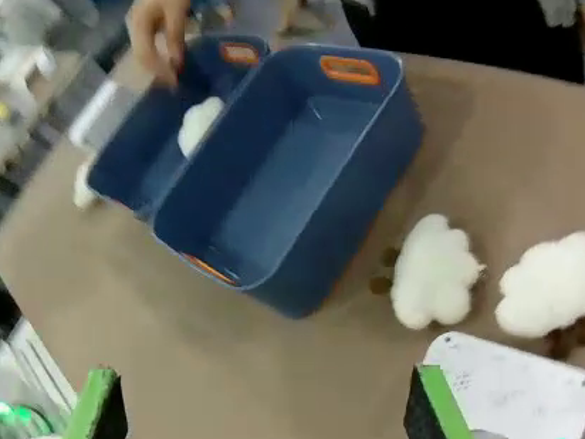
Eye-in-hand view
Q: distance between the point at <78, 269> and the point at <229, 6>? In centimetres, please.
244.8 centimetres
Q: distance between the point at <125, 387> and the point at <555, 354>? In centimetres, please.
46.9 centimetres
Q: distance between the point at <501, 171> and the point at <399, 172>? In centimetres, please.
10.5 centimetres
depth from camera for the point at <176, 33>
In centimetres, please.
59.8 centimetres
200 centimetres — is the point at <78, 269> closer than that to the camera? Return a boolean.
true
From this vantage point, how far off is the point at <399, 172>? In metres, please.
0.518 metres
